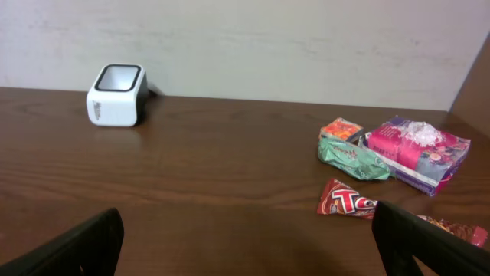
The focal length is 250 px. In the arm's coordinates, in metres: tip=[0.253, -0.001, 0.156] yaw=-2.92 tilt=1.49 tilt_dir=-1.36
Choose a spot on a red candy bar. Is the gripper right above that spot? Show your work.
Red candy bar: at (342, 202)
Where the gripper would land: below the image
Gap right in the image: about 0.131 m
Gap up in the image: about 0.163 m
Image right, in the arm's axes = (cos(yaw), sin(yaw)) = (cos(-2.92), sin(-2.92)) = (-0.976, -0.220)
Image up, in the arm's axes = (-sin(yaw), cos(yaw)) = (0.220, -0.976)
Move = gap right * image right + gap up * image up = 0.131 * (-0.976, -0.220) + 0.163 * (0.220, -0.976) = (-0.092, -0.188) m
Goal = tip + move = (0.253, -0.001) + (-0.092, -0.188) = (0.161, -0.189) m
Distance to move = sqrt((-0.092)^2 + (-0.188)^2) = 0.209 m
Lined up (within 0.02 m)? 0.209 >= 0.02, so no
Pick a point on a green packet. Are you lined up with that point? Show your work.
Green packet: at (357, 161)
Where the gripper would land: below the image
Gap right in the image: about 0.183 m
Gap up in the image: about 0.248 m
Image right, in the arm's axes = (cos(yaw), sin(yaw)) = (cos(-2.92), sin(-2.92)) = (-0.976, -0.220)
Image up, in the arm's axes = (-sin(yaw), cos(yaw)) = (0.220, -0.976)
Move = gap right * image right + gap up * image up = 0.183 * (-0.976, -0.220) + 0.248 * (0.220, -0.976) = (-0.124, -0.282) m
Goal = tip + move = (0.253, -0.001) + (-0.124, -0.282) = (0.129, -0.283) m
Distance to move = sqrt((-0.124)^2 + (-0.282)^2) = 0.308 m
Lined up (within 0.02 m)? 0.308 >= 0.02, so no
